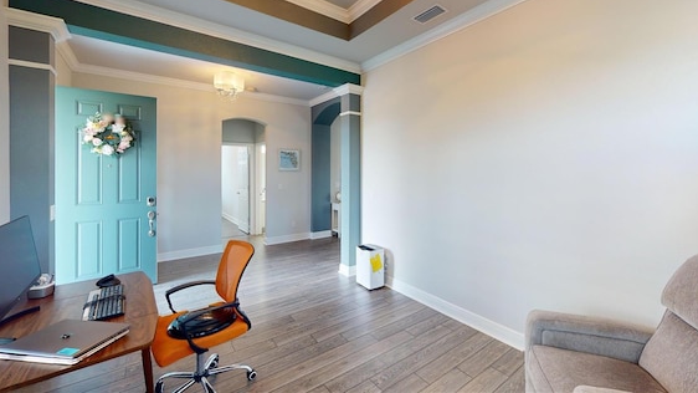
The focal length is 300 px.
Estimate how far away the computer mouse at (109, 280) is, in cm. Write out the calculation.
Opposite edges: (95, 283), (119, 279)
Real size: about 14.7 cm
Size in the image = sqrt((119 - 95)^2 + (283 - 279)^2) = 24 px
Depth = focal length * real size / size in the image = 300 * 14.7 / 24 = 183.8 cm
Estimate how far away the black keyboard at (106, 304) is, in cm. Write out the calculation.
Opposite edges: (83, 305), (124, 305)
Real size: about 21.5 cm
Size in the image = 124 - 83 = 41 px
Depth = focal length * real size / size in the image = 300 * 21.5 / 41 = 157.3 cm
